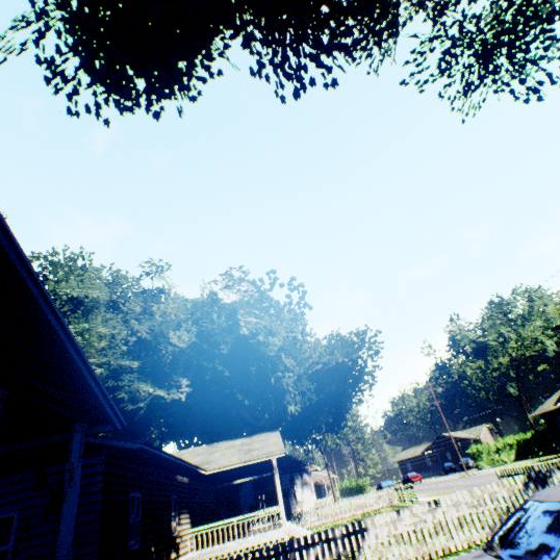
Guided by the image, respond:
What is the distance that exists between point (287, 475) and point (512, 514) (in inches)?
1362

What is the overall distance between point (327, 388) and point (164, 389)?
12.8 meters

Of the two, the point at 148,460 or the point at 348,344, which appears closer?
the point at 148,460

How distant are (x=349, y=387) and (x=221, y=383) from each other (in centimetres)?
1118

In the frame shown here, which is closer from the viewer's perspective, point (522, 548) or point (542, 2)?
point (522, 548)

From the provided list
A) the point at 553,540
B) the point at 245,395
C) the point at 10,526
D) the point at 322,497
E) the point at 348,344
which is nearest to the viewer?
the point at 553,540

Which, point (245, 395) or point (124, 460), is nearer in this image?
point (124, 460)

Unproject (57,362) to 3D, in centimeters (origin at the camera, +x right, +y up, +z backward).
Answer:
(-415, -158, -643)

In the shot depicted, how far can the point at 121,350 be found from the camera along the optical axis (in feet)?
91.5

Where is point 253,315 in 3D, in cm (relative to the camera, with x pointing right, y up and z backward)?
(-237, -344, -3076)

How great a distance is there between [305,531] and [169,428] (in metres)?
23.7

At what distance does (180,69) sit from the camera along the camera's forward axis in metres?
11.1

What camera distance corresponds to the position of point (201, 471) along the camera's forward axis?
54.5 ft

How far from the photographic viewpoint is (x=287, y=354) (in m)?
25.5

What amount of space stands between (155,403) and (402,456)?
63360mm

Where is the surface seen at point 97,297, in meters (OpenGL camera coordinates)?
(-16.43, -1.70, -31.06)

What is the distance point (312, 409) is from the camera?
2869cm

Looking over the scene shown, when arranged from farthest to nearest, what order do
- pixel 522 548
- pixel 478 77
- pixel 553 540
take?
pixel 478 77 → pixel 522 548 → pixel 553 540

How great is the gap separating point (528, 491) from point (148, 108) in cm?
1787

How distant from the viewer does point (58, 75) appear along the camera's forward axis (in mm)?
10243

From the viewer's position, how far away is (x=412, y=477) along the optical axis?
50.6 metres

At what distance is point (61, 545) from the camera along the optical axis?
5958mm

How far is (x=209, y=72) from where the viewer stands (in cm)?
1298
